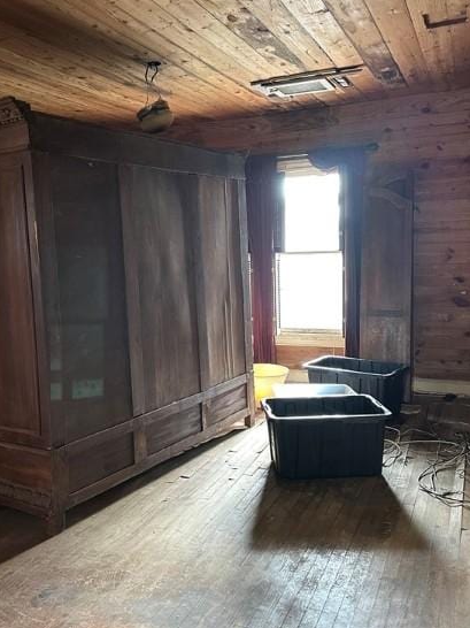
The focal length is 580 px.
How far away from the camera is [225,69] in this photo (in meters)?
3.70

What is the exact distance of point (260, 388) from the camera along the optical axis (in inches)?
192

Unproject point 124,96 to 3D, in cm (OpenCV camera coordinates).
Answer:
(-83, -165, 423)

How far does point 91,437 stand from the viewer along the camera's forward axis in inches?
115

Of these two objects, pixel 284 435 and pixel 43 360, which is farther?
pixel 284 435

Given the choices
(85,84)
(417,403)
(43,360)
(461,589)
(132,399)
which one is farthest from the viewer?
(417,403)

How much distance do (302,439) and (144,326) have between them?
109cm

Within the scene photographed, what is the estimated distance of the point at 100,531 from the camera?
9.02 feet

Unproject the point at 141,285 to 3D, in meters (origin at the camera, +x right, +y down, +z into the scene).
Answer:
(-0.54, -0.16, 3.27)

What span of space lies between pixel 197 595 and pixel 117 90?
3325mm

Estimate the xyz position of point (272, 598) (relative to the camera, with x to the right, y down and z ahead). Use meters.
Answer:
(0.14, 1.06, 2.22)

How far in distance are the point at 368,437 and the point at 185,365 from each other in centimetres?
116

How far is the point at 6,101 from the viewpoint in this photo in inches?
98.5

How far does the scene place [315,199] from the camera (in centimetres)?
527

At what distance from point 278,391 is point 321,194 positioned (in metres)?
2.21

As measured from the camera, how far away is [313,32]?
3.12m

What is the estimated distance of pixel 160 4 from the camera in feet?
8.56

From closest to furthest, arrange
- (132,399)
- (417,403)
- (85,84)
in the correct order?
(132,399) → (85,84) → (417,403)

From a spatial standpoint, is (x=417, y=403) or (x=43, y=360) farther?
(x=417, y=403)

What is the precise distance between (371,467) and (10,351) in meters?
2.04

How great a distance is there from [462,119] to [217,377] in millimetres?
2795

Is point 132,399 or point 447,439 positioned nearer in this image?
point 132,399

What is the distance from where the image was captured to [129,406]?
318 centimetres
